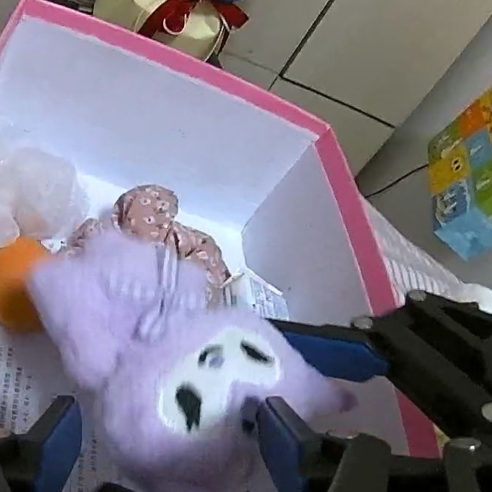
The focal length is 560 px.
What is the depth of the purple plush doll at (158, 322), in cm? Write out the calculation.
Physical span ≈ 8.1 cm
Endpoints: (98, 234), (253, 459)
Span in the image = √((253 − 98)² + (459 − 234)²) = 273 px
Depth = focal length × physical span ÷ span in the image = 560 × 8.1 ÷ 273 = 16.6 cm
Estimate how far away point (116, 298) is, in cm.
16.4
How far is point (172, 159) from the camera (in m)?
0.35
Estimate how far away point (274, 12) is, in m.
0.93
